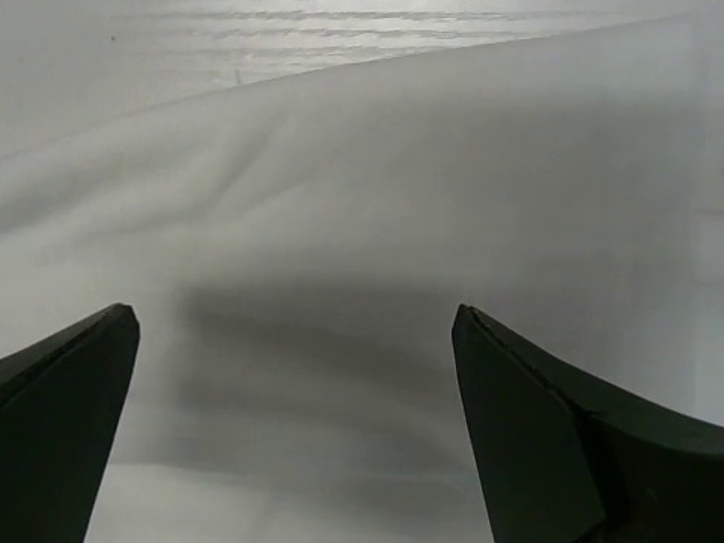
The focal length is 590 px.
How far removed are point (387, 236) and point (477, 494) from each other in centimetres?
8.7

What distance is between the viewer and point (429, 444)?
185 millimetres

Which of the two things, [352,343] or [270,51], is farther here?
[352,343]

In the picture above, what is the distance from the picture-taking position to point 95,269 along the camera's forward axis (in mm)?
179

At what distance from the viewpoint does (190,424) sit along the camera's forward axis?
0.192 metres

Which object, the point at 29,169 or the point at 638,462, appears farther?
the point at 29,169

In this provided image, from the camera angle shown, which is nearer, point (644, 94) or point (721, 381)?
point (644, 94)

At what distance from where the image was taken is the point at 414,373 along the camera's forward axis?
0.585 feet

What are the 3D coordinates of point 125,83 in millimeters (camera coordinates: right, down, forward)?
(-67, -53, 161)

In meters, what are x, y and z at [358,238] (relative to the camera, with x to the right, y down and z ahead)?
(-0.001, -0.009, 0.168)

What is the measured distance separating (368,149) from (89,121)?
8.2 cm

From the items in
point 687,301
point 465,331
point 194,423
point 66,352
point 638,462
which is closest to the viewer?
point 638,462

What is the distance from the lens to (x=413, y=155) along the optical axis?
16.0cm

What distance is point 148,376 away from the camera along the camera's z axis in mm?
188

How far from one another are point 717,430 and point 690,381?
0.339 feet

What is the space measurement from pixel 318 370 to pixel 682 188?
11.2 centimetres

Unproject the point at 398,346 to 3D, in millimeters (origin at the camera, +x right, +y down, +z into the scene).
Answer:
(10, 22, 176)

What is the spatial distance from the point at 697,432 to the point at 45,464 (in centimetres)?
9.9

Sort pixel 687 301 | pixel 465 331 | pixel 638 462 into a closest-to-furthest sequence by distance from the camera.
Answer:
pixel 638 462 < pixel 465 331 < pixel 687 301

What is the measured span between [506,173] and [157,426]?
136mm

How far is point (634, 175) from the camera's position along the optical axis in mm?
156

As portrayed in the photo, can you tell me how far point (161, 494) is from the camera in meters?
0.202

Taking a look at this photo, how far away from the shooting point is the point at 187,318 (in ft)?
0.592
